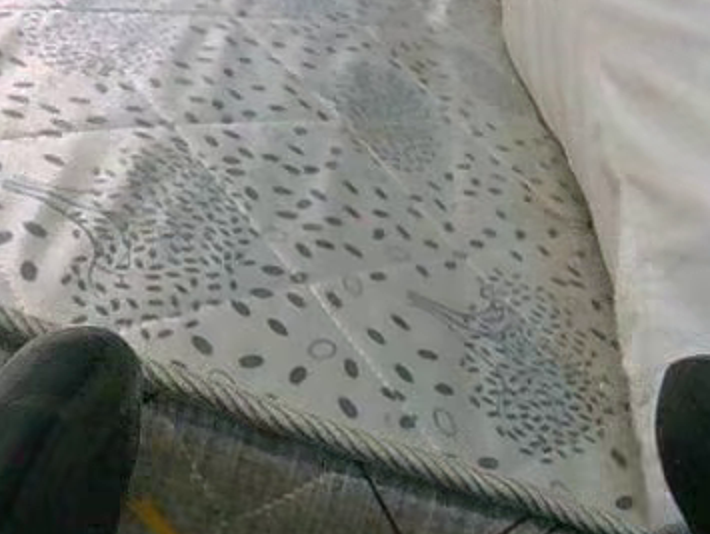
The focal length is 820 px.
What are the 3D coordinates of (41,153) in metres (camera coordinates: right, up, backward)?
(-0.121, 0.044, -0.318)

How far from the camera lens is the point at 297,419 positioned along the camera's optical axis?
0.259 metres

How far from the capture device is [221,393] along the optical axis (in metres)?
0.258

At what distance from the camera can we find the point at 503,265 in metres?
0.386

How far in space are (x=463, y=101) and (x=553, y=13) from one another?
82 mm

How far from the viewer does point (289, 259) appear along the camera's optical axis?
0.323 metres

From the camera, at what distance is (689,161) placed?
1.004ft

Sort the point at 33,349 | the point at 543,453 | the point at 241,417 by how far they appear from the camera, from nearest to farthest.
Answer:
the point at 33,349 → the point at 241,417 → the point at 543,453

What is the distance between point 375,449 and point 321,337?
0.168ft

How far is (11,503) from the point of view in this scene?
0.208ft

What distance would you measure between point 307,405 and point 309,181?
129 mm

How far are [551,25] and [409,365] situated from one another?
0.309 metres

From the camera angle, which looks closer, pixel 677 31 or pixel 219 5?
pixel 677 31

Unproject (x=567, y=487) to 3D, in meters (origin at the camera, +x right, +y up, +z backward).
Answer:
(0.076, -0.079, -0.287)

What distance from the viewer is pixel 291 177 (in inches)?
14.43

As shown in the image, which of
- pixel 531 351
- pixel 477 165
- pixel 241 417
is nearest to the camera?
pixel 241 417

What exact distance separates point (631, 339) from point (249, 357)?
0.132 metres

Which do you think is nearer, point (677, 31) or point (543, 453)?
point (543, 453)

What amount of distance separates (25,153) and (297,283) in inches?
4.53

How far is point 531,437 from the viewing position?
0.984 feet

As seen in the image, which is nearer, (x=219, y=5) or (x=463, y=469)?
(x=463, y=469)

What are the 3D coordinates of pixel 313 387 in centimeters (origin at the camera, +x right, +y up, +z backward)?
(-1.4, -4.1, -27.8)

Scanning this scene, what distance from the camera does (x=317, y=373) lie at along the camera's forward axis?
283 millimetres
